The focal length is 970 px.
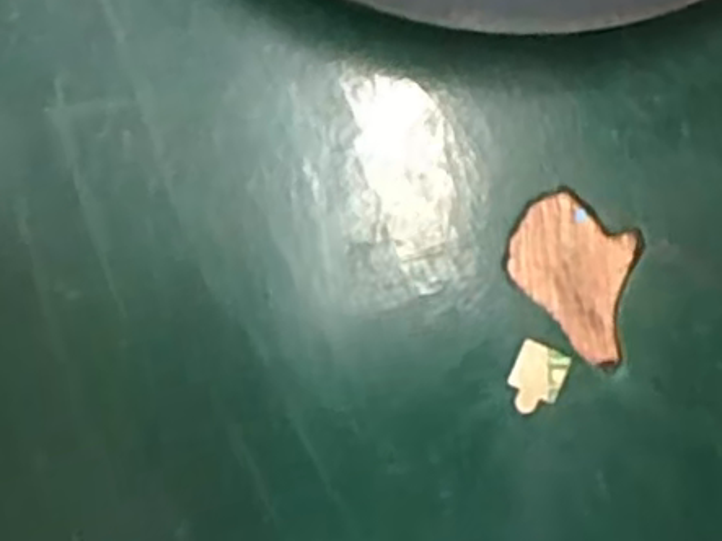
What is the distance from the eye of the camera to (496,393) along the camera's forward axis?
0.119 metres

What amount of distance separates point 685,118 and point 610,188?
0.014 meters

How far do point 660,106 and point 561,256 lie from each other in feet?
0.081

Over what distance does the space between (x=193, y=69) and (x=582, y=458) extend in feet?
0.233

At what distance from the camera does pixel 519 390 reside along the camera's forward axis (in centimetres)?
11.9

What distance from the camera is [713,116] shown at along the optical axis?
12.7 cm

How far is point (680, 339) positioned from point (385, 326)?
37 mm

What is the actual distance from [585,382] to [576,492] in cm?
1.3

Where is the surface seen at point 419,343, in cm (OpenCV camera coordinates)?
(0.7, 0.9, 12.0)

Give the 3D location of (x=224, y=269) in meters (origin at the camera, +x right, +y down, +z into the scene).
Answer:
(-0.017, 0.000, 0.122)

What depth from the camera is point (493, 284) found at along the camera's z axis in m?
0.122

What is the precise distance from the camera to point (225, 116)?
0.419 feet

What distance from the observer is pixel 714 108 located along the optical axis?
0.419ft

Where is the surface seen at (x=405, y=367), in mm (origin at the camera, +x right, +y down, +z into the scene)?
(5, 12, 119)

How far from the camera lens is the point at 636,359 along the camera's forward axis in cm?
12.1

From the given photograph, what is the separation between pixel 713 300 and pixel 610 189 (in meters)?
0.019

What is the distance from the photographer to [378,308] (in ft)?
0.398

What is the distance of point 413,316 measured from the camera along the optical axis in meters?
0.121
